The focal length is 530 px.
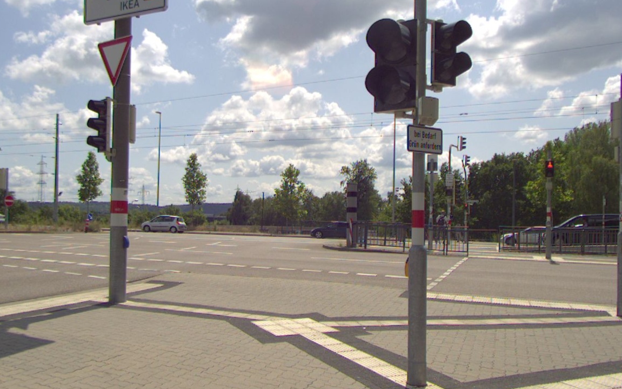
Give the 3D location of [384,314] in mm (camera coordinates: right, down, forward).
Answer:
(1060, 1687, 7860)

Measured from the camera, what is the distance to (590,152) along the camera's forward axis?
69.6 m

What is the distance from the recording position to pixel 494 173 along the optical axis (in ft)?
238

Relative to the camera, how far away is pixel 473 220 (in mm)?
72870

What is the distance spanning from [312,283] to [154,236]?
16301 millimetres

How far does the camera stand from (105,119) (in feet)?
26.7

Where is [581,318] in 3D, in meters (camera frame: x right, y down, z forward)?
(3.82, 1.71, 7.88)

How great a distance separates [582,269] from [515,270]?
1893 mm

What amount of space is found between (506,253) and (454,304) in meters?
10.7

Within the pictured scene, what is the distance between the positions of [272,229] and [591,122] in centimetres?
4473

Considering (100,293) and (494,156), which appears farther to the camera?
(494,156)

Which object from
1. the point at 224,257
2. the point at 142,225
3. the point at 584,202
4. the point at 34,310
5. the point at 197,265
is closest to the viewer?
the point at 34,310

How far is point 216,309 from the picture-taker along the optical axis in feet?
25.5

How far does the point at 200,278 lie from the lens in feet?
34.8

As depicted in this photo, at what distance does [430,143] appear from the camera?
16.3 feet

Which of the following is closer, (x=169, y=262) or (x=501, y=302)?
(x=501, y=302)

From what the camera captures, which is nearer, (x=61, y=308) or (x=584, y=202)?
(x=61, y=308)

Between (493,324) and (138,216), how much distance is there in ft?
179

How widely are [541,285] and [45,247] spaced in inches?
591

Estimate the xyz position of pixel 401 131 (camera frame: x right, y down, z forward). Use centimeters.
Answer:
(79, -53, 482)

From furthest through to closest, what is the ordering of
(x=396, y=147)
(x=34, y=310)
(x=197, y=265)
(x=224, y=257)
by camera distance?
(x=224, y=257)
(x=197, y=265)
(x=34, y=310)
(x=396, y=147)

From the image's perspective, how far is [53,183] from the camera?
58.4 m

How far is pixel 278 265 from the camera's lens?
13459 mm
